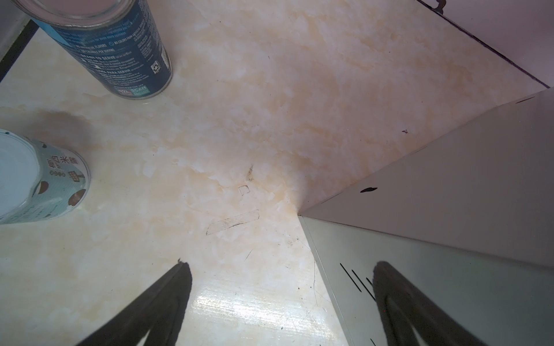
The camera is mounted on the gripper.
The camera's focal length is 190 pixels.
[INFO] camera-to-spot at (243, 67) distance: 28.8 centimeters.
[INFO] farther from camera (the spot at (251, 128) vs the short teal can at (56, 183)): The spot at (251, 128).
[INFO] camera-to-blue can at (119, 50) distance: 17.2 centimeters.
[INFO] camera range to the spot at (302, 114): 30.3 centimeters.
[INFO] deeper object, the spot at (280, 20) vs the spot at (165, 108): The spot at (280, 20).
[INFO] depth reading for the spot at (406, 124): 35.7 centimeters.
[INFO] sensor-to-spot at (218, 202) distance: 25.1 centimeters.
